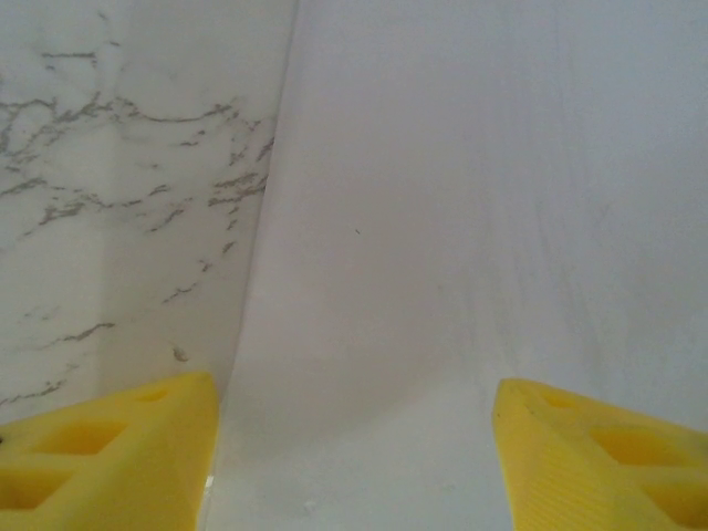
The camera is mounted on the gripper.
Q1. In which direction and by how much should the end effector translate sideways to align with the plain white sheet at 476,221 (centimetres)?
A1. right by 3.1 centimeters

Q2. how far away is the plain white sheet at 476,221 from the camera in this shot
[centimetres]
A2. 11.2 centimeters

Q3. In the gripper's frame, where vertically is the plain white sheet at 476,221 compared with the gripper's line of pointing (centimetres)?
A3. up by 2.7 centimeters

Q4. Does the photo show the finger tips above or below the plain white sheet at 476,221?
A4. below

